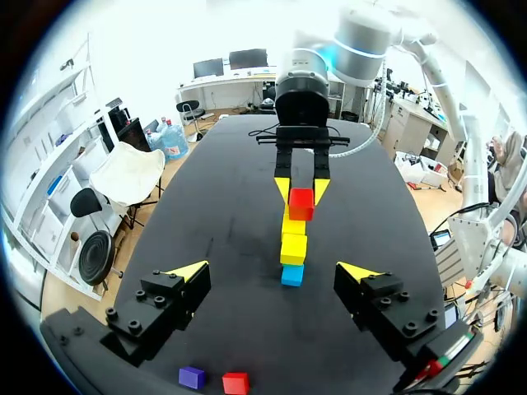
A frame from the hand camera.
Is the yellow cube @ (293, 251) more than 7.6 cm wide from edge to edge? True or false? false
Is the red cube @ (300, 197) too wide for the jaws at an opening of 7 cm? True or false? false
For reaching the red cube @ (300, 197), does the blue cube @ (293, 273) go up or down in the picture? up
